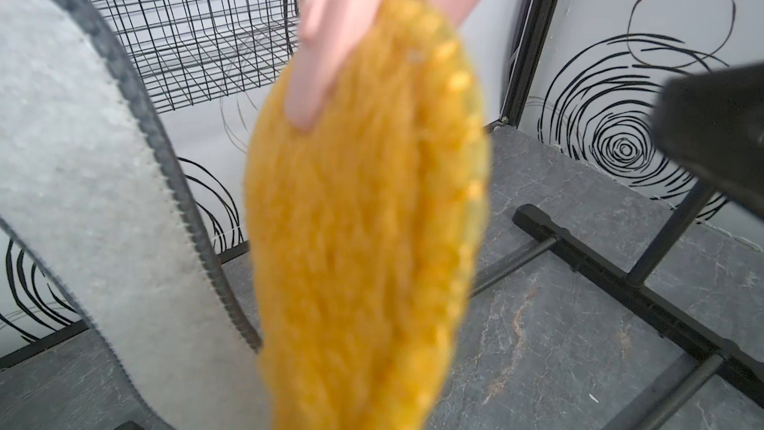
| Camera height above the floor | 40.1 cm |
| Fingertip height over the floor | 30.0 cm |
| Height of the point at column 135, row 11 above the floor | 31.4 cm |
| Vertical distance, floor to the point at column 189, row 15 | 30.0 cm |
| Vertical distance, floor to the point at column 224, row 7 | 30.0 cm |
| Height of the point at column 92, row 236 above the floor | 34.7 cm |
